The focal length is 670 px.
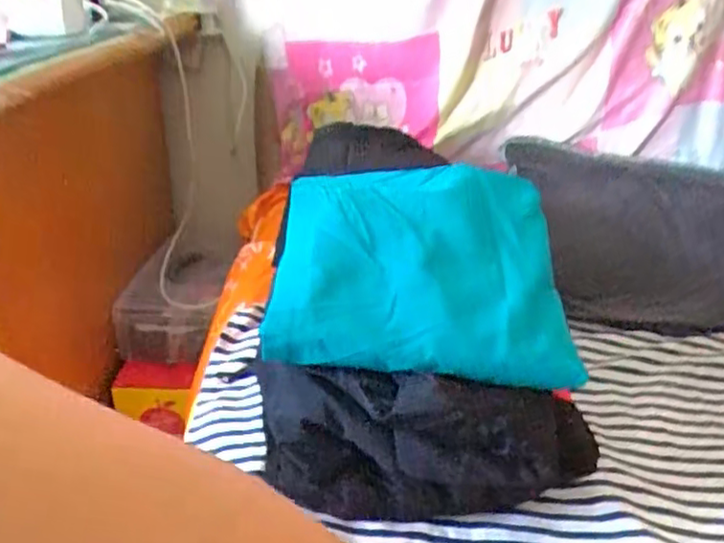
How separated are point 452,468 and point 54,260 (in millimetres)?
731

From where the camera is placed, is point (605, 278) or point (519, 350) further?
point (605, 278)

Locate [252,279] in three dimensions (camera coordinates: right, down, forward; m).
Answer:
(-0.157, 0.011, 0.955)

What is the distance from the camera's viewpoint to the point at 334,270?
601mm

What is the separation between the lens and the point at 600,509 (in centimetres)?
58.4

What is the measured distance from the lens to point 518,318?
1.892 feet

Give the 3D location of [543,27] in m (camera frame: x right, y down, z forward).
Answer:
(0.308, -0.415, 1.134)

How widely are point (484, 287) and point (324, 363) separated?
0.542 ft

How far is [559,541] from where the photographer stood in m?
0.556

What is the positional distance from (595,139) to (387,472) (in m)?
0.793

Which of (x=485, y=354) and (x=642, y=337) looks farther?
(x=642, y=337)

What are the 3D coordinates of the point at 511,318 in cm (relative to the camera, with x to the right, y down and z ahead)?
(13.0, 4.1, 57.8)

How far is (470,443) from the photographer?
527mm

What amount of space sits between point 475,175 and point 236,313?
312mm

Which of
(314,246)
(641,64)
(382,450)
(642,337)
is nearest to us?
(382,450)

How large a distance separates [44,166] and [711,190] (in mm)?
956

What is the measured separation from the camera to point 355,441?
0.547 m

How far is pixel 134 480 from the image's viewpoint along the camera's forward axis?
19.7cm

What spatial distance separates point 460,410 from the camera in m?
0.514

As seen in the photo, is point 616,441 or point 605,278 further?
point 605,278

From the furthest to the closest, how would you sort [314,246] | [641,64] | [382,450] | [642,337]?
[641,64], [642,337], [314,246], [382,450]

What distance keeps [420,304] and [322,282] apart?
89 mm

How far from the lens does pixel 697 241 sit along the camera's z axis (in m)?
0.931
